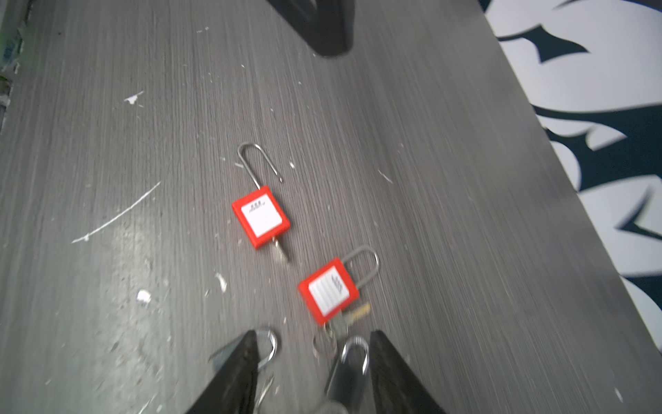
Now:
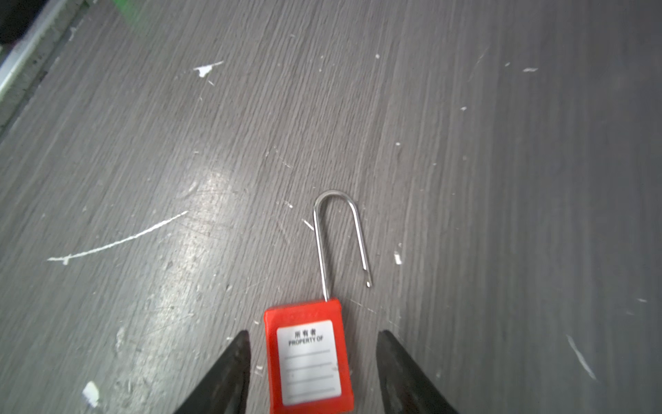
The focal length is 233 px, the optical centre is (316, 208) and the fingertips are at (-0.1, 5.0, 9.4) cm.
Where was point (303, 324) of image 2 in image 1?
[253, 201]
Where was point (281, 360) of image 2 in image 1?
[248, 219]
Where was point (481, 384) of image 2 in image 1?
[348, 204]
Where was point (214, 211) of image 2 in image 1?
[178, 176]
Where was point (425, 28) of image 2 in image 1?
[264, 43]
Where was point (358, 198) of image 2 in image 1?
[260, 143]
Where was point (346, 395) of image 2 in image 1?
[285, 220]
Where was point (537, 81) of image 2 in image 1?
[331, 60]
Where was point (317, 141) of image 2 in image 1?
[225, 121]
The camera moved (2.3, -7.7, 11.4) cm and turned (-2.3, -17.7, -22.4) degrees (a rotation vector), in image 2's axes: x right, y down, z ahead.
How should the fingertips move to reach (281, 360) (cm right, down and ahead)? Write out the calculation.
In image 1: (248, 219)
Lens distortion: small
With the camera's turn undone = (248, 219) rotated by (2.3, 17.7, 22.4) degrees = (323, 198)
Shift in y = 198 - 360 = -162 px
Pixels from centre = 198 - 208 = -10 px
Depth = (focal length * move down - pixels from centre * move ahead) / shift = (233 * (-7.7) - (-10) * 11.4) / (-162) = (-1794.1 - (-114)) / (-162) = -1680.1 / (-162) = 10.4 cm
Right of the camera: about -1.5 cm
Down from the camera: about 6.4 cm
Offset = (right, down, depth) - fingertips = (-1.5, 6.4, 10.4) - (-0.1, 5.0, 9.4) = (-1.4, 1.4, 1.0) cm
Between the fingers? maybe
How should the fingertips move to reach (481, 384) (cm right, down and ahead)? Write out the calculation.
In image 1: (348, 204)
Lens distortion: small
With the camera's turn undone = (348, 204) rotated by (2.3, 17.7, 22.4) degrees = (426, 223)
Shift in y = 223 - 384 = -161 px
Pixels from centre = 223 - 208 = 15 px
Depth = (focal length * move down - pixels from centre * move ahead) / shift = (233 * (-7.7) - 15 * 11.4) / (-161) = (-1794.1 - 171) / (-161) = -1965.1 / (-161) = 12.2 cm
Right of the camera: about 8.7 cm
Down from the camera: about 8.7 cm
Offset = (right, down, depth) - fingertips = (8.7, 8.7, 12.2) - (-0.1, 5.0, 9.4) = (8.8, 3.7, 2.8) cm
Between the fingers? no
